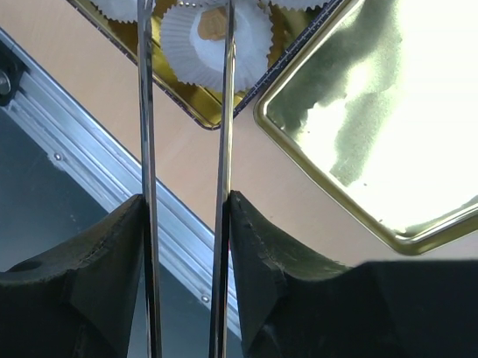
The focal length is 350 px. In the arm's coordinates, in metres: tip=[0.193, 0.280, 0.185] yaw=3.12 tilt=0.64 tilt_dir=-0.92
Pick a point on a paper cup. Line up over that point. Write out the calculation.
Paper cup: pixel (194, 59)
Spot straight below the gripper: (273, 114)
Error right in the picture ≈ -0.059 m
Error up in the picture ≈ 0.043 m
Picture right, in the arm's axes = (cos(yaw), sin(yaw)) = (cos(3.12), sin(3.12)) = (-1.000, 0.022)
Picture up, in the arm's axes = (-sin(yaw), cos(yaw)) = (-0.022, -1.000)
Move = error right * picture right + error up * picture up = -0.059 * (-1.000, 0.022) + 0.043 * (-0.022, -1.000) = (0.058, -0.044) m
New position = tip + move = (0.193, 0.280) + (0.058, -0.044) = (0.251, 0.236) m
Distance to move = sqrt(0.058^2 + (-0.044)^2) = 0.073 m
Lined up to begin with (within 0.02 m)? 0.073 >= 0.02, so no
